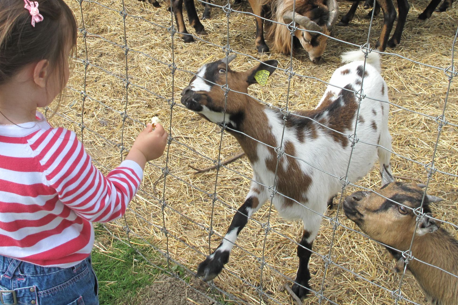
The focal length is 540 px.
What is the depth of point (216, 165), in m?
3.854
